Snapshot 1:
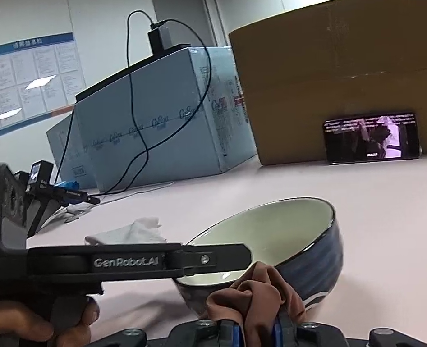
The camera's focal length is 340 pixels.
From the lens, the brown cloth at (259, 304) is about 11.4 centimetres away.
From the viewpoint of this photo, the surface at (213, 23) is 460.3 centimetres away.
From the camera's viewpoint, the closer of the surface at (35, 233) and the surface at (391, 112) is the surface at (391, 112).
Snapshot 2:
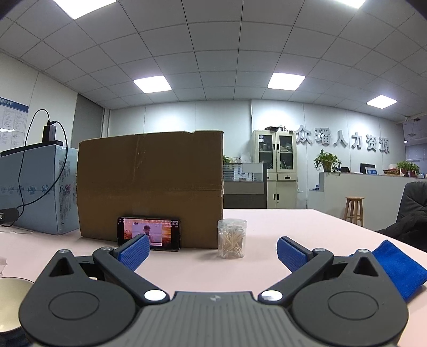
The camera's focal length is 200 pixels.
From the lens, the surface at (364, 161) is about 390.1 centimetres away.
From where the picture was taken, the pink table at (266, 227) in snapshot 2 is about 69.1 centimetres away.
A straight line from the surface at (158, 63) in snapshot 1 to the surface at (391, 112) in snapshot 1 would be 48.9 centimetres long.
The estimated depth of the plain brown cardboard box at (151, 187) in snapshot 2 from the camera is 47.7 centimetres.
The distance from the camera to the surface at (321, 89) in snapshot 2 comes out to 317.4 centimetres.
